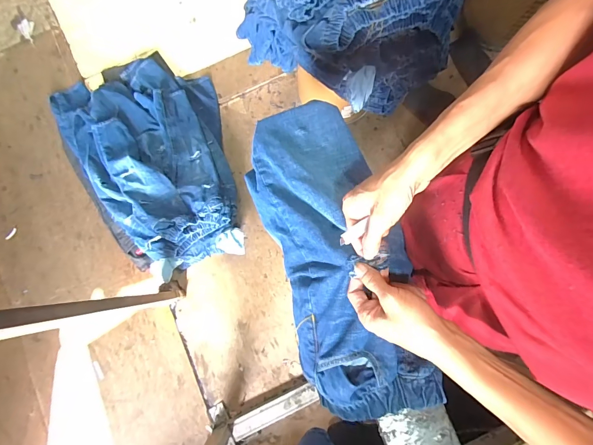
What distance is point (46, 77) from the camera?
1589 millimetres

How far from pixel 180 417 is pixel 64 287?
73.3 centimetres

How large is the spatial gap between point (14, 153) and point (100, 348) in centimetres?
97.2

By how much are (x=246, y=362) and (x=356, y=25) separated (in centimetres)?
122.2

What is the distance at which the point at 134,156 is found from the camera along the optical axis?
1293 mm

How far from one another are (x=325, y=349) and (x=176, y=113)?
1269 millimetres

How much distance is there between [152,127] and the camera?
1.399 meters

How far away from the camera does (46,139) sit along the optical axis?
1.577 m

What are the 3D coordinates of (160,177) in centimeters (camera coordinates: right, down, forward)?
(-51.7, -17.1, 126.2)

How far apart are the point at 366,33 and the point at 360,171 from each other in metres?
0.377

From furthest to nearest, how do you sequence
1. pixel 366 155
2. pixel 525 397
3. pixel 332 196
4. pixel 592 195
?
pixel 366 155 → pixel 332 196 → pixel 525 397 → pixel 592 195

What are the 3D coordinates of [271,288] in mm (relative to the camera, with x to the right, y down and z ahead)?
(-105, 278, 1409)

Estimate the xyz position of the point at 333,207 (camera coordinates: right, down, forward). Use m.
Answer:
(0.052, -0.021, 0.470)

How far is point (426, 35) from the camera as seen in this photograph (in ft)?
2.544

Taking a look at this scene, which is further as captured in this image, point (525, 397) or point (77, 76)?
point (77, 76)

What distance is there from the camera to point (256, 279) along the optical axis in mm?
1410

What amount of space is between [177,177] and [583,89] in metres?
1.236

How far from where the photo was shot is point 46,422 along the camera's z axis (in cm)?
134.7

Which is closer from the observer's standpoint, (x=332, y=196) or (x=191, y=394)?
(x=332, y=196)

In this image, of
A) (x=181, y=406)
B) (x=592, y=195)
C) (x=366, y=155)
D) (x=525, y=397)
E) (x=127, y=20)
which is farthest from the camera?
(x=127, y=20)

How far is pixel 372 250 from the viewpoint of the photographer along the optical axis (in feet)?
1.343

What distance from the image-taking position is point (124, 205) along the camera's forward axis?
4.297 feet

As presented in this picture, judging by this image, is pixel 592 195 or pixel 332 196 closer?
pixel 592 195
